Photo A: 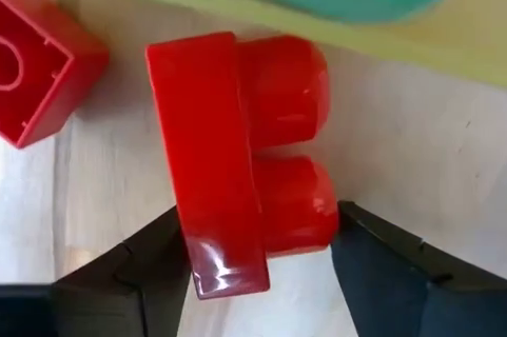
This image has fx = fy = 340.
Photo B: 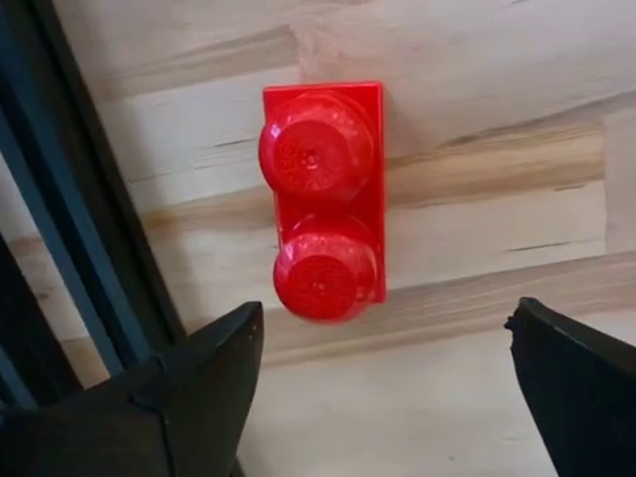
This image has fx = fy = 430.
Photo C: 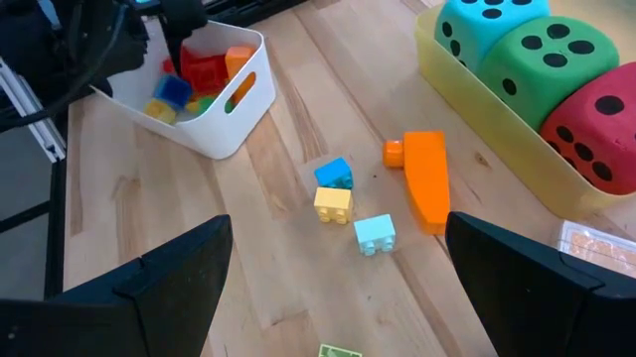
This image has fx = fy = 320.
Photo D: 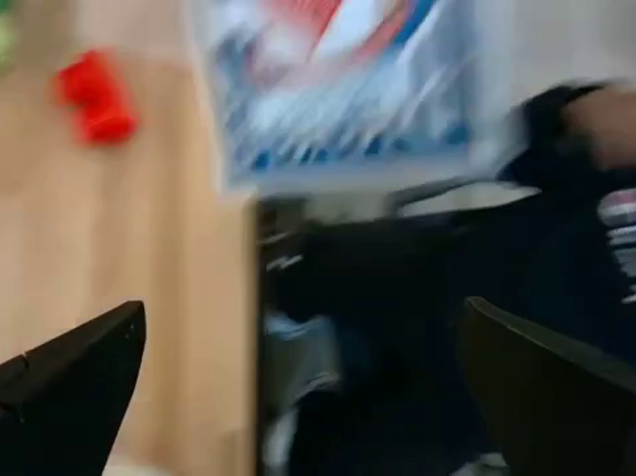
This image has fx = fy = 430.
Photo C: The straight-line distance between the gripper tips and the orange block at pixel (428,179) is 20.0 cm.
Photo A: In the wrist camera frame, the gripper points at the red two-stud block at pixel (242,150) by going up.
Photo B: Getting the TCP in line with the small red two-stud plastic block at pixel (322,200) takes 1.6 cm left and 2.9 cm up.
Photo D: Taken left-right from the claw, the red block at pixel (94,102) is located 13.4 cm left.
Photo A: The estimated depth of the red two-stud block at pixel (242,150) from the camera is 7.7 cm.
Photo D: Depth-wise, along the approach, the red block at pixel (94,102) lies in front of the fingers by 23.7 cm.
